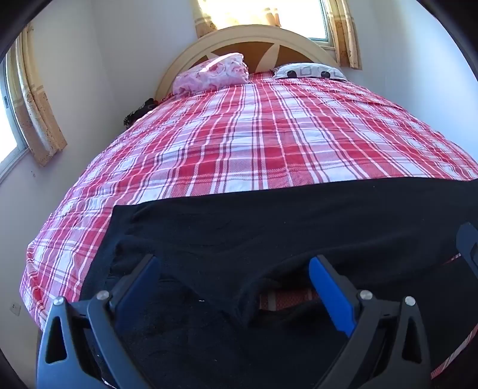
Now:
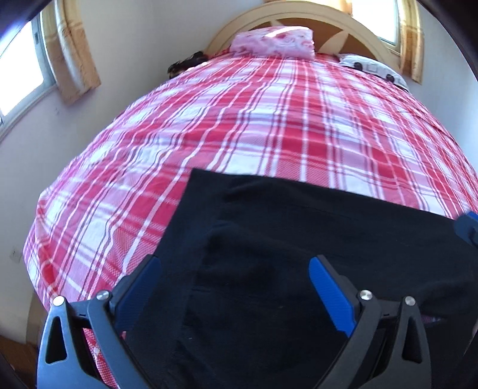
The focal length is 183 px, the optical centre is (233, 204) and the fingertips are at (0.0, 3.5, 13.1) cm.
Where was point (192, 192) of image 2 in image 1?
[114, 221]
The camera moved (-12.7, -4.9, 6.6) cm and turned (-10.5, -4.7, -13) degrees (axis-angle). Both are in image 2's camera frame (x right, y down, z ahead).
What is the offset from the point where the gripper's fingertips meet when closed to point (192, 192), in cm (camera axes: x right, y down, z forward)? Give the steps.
Match in image 1: (114, 221)
Lens distortion: too large to triangulate
Estimated depth ≈ 20.6 cm
Right of the camera = (x − centre x) × depth / focal length = (192 − 233) × 20.6 / 183 = -4.6 cm
Down from the camera = (y − centre y) × depth / focal length = (192 − 204) × 20.6 / 183 = -1.4 cm
Offset = (right, down, depth) − fingertips = (-4.6, -1.4, 20.6) − (0.0, 3.5, 13.1) = (-4.6, -4.9, 7.5) cm
Between the fingers? no
